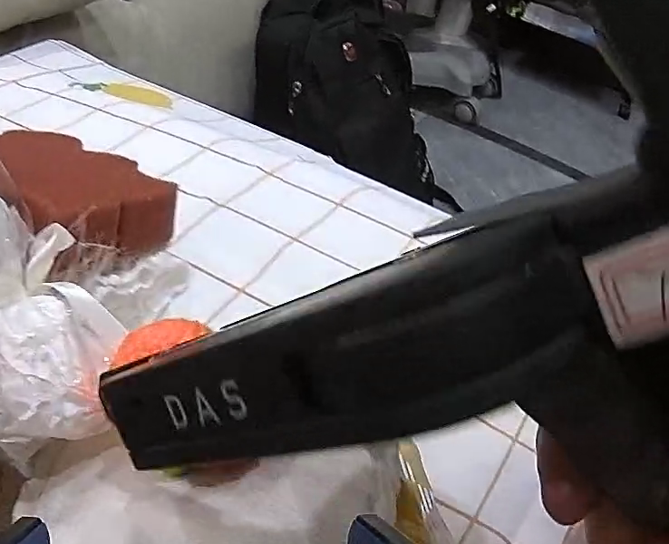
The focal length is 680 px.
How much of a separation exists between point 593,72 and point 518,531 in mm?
1839

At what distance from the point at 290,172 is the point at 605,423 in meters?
0.338

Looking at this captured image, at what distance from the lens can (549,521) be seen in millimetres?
253

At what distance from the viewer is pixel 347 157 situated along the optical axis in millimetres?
860

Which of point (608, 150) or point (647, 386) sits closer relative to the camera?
point (647, 386)

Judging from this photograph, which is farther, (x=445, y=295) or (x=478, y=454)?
(x=478, y=454)

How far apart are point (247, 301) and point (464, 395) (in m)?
0.242

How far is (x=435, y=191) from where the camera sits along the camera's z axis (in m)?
1.178

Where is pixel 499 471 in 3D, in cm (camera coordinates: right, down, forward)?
(7.1, 8.0, 26.9)

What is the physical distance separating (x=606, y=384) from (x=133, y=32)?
0.747 meters

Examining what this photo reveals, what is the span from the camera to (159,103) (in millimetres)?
511

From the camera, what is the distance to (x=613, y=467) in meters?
0.103

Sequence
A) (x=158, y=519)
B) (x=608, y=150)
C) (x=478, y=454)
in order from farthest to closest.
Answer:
(x=608, y=150) → (x=478, y=454) → (x=158, y=519)

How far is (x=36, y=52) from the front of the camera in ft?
1.822

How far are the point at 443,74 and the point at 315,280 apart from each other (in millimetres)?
1248

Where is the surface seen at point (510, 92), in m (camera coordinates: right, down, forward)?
(0.467, -0.469, 1.678)

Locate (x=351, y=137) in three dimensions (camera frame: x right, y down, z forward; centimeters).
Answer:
(2.5, -17.2, 86.1)

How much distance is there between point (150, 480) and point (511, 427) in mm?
173

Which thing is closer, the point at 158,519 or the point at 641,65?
the point at 641,65

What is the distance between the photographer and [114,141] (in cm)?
42.5

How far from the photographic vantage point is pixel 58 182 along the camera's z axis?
257mm

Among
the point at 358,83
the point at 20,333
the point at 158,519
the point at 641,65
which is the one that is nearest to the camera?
the point at 641,65

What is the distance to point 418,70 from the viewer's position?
4.861ft
